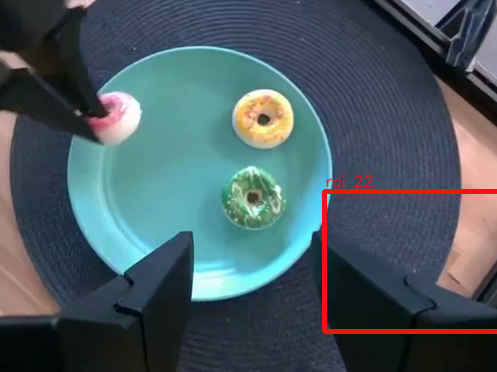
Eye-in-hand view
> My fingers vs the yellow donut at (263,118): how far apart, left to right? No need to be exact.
2 cm to the right.
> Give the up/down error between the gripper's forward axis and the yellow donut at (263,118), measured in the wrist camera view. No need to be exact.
1 cm up.
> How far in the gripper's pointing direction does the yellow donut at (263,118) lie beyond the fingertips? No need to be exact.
Roughly 19 cm.
